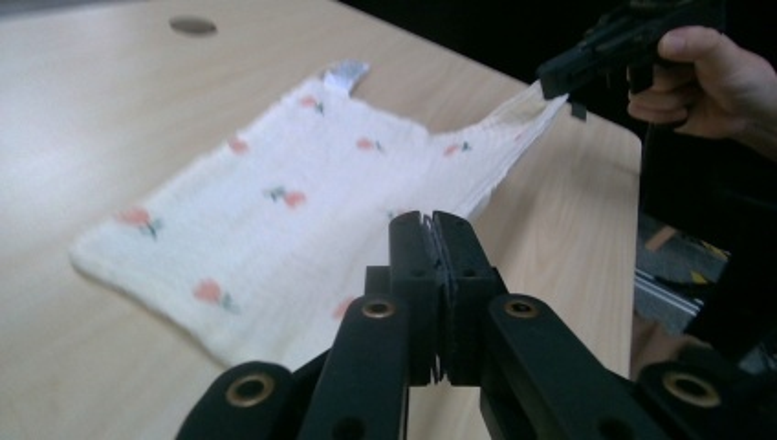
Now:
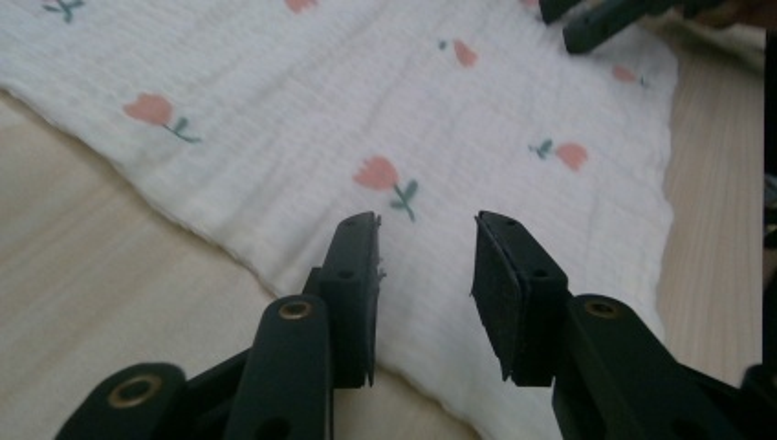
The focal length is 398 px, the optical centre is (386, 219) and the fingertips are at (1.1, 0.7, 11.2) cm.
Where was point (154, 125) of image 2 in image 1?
[211, 302]
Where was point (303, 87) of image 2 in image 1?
[300, 263]
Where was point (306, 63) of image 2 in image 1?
[302, 245]
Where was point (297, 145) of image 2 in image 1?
[299, 307]
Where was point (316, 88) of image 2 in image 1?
[308, 263]
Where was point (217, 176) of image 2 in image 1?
[252, 335]
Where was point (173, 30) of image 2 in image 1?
[217, 233]
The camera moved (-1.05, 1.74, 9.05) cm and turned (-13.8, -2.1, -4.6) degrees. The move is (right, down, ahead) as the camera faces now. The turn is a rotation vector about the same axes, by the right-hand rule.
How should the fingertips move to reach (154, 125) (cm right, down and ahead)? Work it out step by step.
Same point in image 1: (211, 302)
Lens distortion: small
Without the rotation = (211, 302) rotated by (13.8, 2.1, 4.6) degrees = (229, 191)
Disparity in x = 229 − 154 = 75 px
Pixels from centre = 229 − 386 = -157 px
Depth = (focal length × move right − pixels from centre × move ahead) ÷ disparity = (398 × (-1.05) − (-157) × 9.05) ÷ 75 = (-417.9 − (-1420.85)) ÷ 75 = 1002.95 ÷ 75 = 13.4 cm
Right of the camera = (x − centre x) × depth ÷ focal length = (154 − 386) × 13.4 ÷ 398 = -7.8 cm
Down from the camera = (y − centre y) × depth ÷ focal length = (125 − 219) × 13.4 ÷ 398 = -3.2 cm
From the fingertips = (right, down, depth) − fingertips = (-7.8, -3.2, 13.4) − (1.1, 0.7, 11.2) = (-8.9, -3.9, 2.2) cm
Between the fingers? no
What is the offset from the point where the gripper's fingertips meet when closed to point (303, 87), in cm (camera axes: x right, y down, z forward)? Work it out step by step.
Same point in image 1: (300, 263)
Lens distortion: small
Without the rotation = (300, 263) rotated by (13.8, 2.1, 4.6) degrees = (315, 160)
Disparity in y = 160 − 87 = 73 px
Pixels from centre = 160 − 219 = -59 px
Depth = (focal length × move down − pixels from centre × move ahead) ÷ disparity = (398 × 1.74 − (-59) × 9.05) ÷ 73 = (692.52 − (-533.95)) ÷ 73 = 1226.47 ÷ 73 = 16.8 cm
Right of the camera = (x − centre x) × depth ÷ focal length = (303 − 386) × 16.8 ÷ 398 = -3.5 cm
Down from the camera = (y − centre y) × depth ÷ focal length = (87 − 219) × 16.8 ÷ 398 = -5.6 cm
From the fingertips = (right, down, depth) − fingertips = (-3.5, -5.6, 16.8) − (1.1, 0.7, 11.2) = (-4.6, -6.3, 5.6) cm
Between the fingers? no
